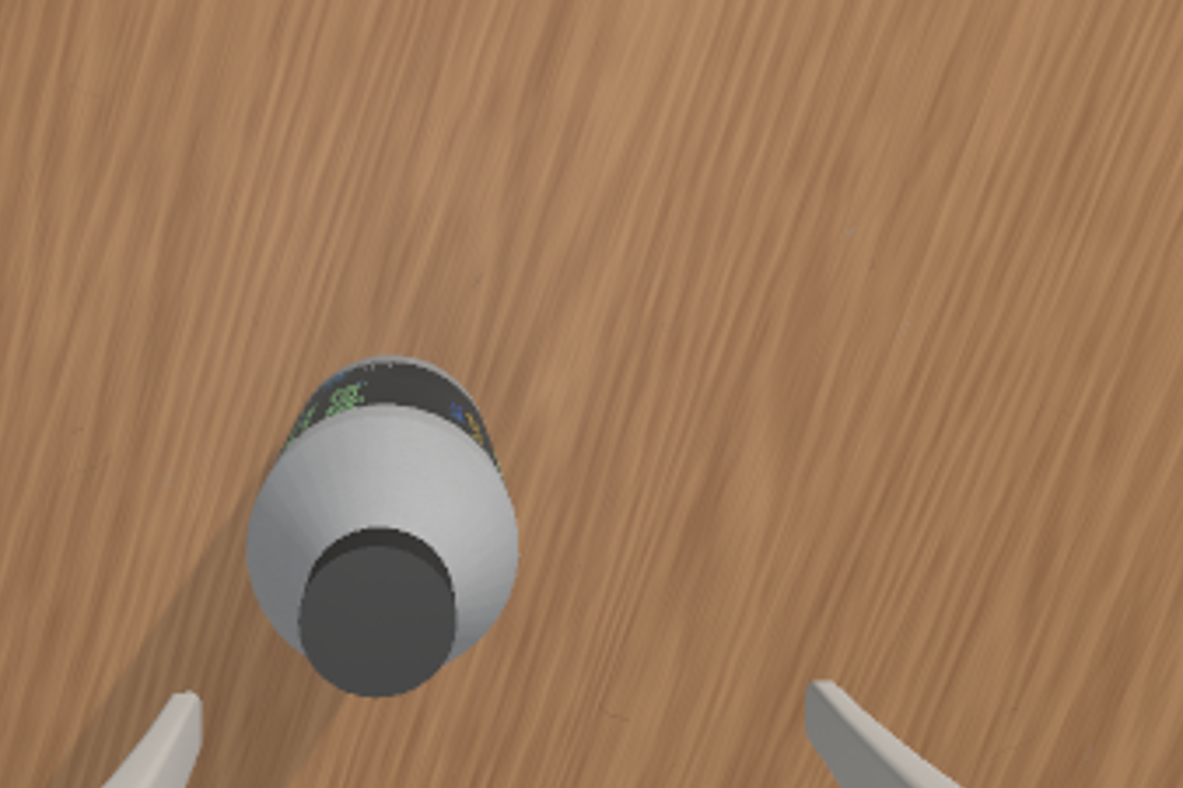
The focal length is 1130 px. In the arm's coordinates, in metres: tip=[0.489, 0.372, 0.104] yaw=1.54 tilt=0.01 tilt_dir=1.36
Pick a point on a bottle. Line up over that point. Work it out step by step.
Bottle: pixel (383, 523)
Spot straight below the gripper: (466, 506)
Offset right in the image: about -0.017 m
Offset up in the image: about 0.000 m
Image right, in the arm's axes = (cos(yaw), sin(yaw)) = (cos(1.54), sin(1.54)) = (0.031, 1.000)
Image up, in the arm's axes = (-sin(yaw), cos(yaw)) = (-1.000, 0.031)
Move = offset right * image right + offset up * image up = -0.017 * (0.031, 1.000) + 0.000 * (-1.000, 0.031) = (-0.001, -0.017) m
Goal = tip + move = (0.489, 0.372) + (-0.001, -0.017) = (0.488, 0.355) m
Length of the move = sqrt((-0.001)^2 + (-0.017)^2) = 0.017 m
Lined up before the move (within 0.02 m)? 0.017 < 0.02, so yes
